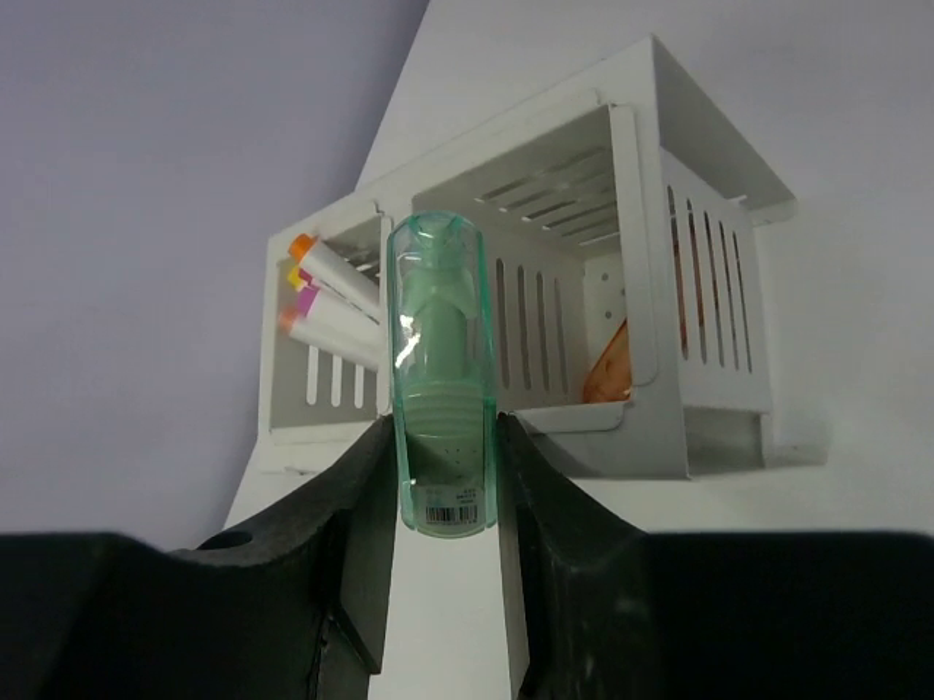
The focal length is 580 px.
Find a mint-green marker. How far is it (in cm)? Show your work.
Location: (440, 292)
Edges: (435, 211), (449, 536)
Size in the image = √((449 − 435)² + (536 − 211)²) = 325 px
Actual size ≈ 7.2 cm
Depth = focal length × actual size ÷ size in the image = 580 × 7.2 ÷ 325 = 12.8 cm
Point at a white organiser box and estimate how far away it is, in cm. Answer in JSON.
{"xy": [660, 178], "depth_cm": 13.1}
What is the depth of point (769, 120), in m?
0.244
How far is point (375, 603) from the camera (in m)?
0.099
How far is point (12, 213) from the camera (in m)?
0.349
